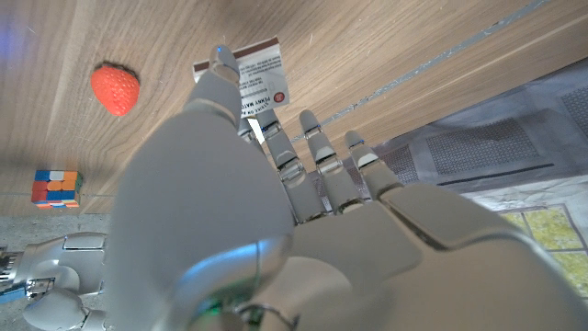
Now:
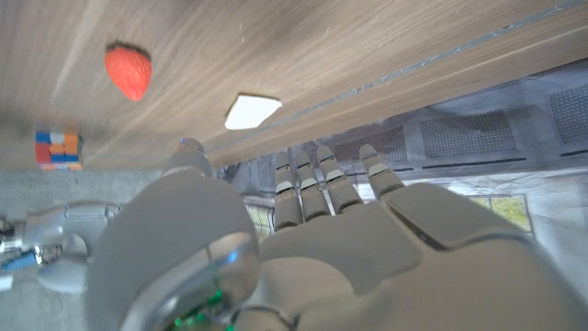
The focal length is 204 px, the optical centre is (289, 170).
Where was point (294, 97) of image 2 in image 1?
[290, 118]
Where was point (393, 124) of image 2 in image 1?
[398, 144]
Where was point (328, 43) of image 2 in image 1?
[314, 52]
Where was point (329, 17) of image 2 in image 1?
[311, 21]
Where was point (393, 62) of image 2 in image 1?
[386, 72]
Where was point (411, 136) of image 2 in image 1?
[418, 153]
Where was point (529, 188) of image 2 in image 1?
[567, 197]
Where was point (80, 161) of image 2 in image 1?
[77, 198]
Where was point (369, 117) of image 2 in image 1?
[372, 138]
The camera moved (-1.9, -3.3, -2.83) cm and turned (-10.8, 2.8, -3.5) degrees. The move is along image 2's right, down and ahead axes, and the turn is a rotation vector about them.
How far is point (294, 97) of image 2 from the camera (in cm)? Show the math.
Match in image 1: (290, 118)
Lens distortion: small, but non-square pixels can throw off triangulation
Estimated depth: about 38.7 cm
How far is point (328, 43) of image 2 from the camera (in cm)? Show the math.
Match in image 1: (314, 52)
Lens distortion: small, but non-square pixels can throw off triangulation
Estimated depth: about 25.4 cm
